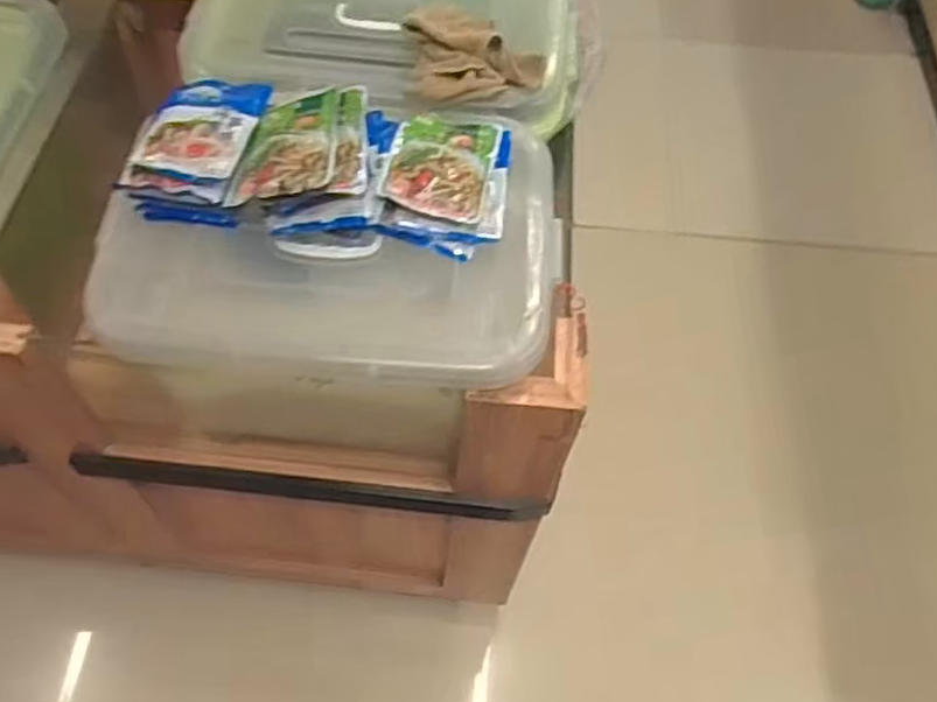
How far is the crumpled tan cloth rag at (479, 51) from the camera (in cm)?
86.2
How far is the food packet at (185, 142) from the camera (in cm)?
78.2
